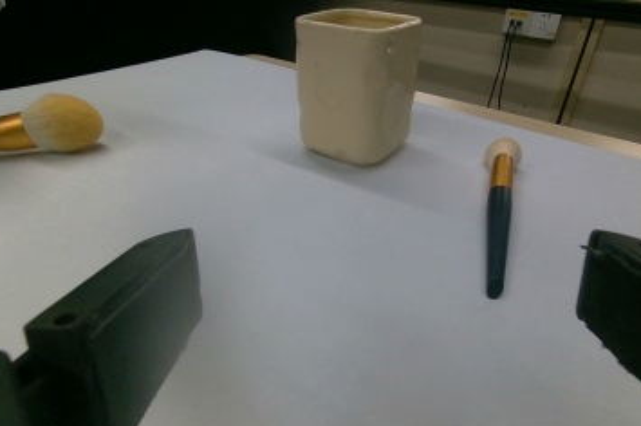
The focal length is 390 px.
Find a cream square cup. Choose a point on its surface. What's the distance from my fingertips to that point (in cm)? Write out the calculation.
Where the fingertips would meet: pixel (384, 238), depth ≈ 11.2 cm
Cream square cup: pixel (360, 85), depth ≈ 28.5 cm
Forward = object depth - fingertip depth = 28.5 - 11.2 = 17.3 cm
Right of the fingertips ≈ -0.4 cm
Down from the fingertips ≈ -10.1 cm
Straight-line distance = √(forward² + right² + down²) = √(17.3² + (-0.4)² + (-10.1)²) = 20.0 cm
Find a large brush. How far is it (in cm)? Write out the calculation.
Position in the image: (56, 121)
Edge pixels: (37, 100), (37, 148)
Size in the image = 148 - 100 = 48 px
True size ≈ 4.0 cm
Distance from the camera = focal length × true size / size in the image = 390 × 4.0 / 48 = 32.5 cm
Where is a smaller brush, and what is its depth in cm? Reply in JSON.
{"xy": [499, 224], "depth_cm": 25.1}
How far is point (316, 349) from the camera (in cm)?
18.5
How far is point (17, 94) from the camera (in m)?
0.45
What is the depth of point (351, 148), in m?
0.32
